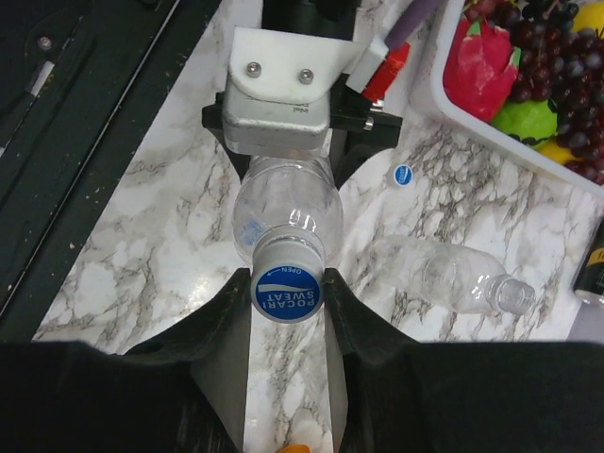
length estimate for the cap located at (x=288, y=266) ... 39mm
breadth of the cap located at (x=288, y=266) ... 25mm
3D distance between the bottle located at (x=288, y=214) and the cap located at (x=288, y=266) ... 50mm
distance camera to the bottle located at (x=288, y=214) ... 179mm
